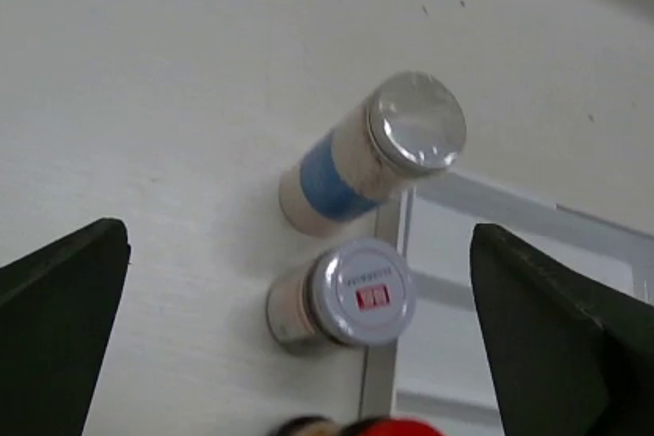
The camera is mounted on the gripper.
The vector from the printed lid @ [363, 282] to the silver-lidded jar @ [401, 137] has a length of eighty-six millimetres.
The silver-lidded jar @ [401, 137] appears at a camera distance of three hundred twenty-seven millimetres.
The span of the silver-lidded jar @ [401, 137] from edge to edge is fifty-two millimetres.
